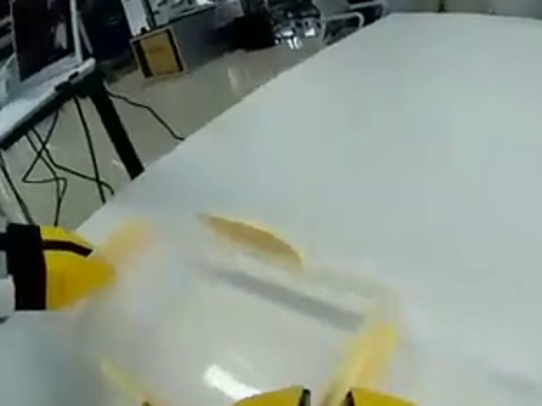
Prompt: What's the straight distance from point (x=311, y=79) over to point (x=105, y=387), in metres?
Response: 0.481 metres

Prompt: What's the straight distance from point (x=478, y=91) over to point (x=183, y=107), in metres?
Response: 2.793 metres

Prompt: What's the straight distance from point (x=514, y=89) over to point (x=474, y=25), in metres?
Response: 0.372 metres

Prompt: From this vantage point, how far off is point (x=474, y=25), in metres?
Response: 0.604 metres

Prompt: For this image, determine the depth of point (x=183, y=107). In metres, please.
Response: 2.901 metres

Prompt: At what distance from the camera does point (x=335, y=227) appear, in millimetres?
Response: 258 millimetres

